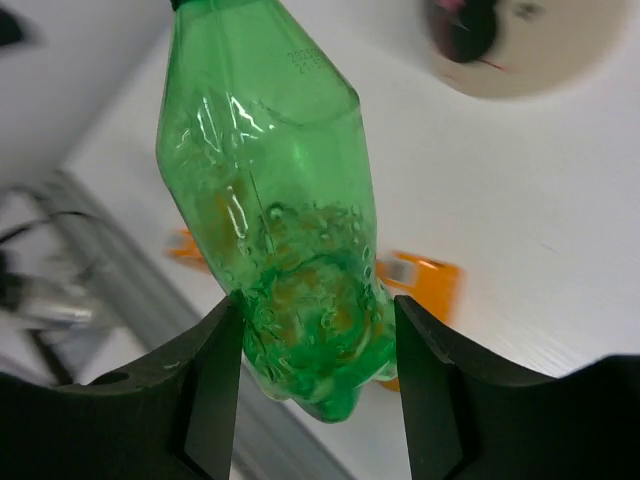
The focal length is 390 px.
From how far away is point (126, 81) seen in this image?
72.1 cm

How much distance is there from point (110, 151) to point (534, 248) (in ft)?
2.144

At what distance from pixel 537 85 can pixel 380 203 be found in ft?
0.663

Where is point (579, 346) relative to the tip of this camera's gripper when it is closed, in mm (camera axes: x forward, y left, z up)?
(176, -214, -63)

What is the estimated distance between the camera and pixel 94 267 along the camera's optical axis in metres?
0.584

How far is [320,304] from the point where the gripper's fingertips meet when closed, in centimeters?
1.6

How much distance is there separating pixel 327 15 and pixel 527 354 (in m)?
0.520

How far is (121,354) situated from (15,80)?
49.2cm

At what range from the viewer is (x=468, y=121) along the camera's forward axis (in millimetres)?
433

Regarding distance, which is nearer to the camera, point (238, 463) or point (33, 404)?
point (33, 404)

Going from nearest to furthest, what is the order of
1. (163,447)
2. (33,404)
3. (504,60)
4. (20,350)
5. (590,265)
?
(33,404), (163,447), (590,265), (504,60), (20,350)

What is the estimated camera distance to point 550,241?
36.0cm

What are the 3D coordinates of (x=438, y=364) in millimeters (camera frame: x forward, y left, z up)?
(86, -25, -27)

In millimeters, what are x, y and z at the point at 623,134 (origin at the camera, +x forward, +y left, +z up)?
(368, -283, 103)

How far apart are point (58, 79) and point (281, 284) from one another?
748mm

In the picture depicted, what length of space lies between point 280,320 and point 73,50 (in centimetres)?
74.7

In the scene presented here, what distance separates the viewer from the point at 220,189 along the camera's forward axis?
14.3 centimetres

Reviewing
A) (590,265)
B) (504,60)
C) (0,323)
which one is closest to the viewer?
(590,265)

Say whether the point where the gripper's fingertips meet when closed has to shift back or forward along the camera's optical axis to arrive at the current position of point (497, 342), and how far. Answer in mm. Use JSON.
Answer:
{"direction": "forward", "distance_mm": 200}

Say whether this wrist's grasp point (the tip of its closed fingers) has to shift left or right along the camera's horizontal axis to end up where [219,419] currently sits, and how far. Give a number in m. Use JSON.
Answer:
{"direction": "left", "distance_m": 0.026}

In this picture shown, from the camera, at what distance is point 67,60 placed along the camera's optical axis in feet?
2.153

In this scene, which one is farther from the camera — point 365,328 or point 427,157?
point 427,157

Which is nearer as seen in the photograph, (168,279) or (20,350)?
(168,279)

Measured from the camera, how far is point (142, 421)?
62mm

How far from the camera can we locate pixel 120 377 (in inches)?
2.95

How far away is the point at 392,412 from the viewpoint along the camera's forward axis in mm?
361

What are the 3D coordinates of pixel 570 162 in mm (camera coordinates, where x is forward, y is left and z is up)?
(378, -238, 78)
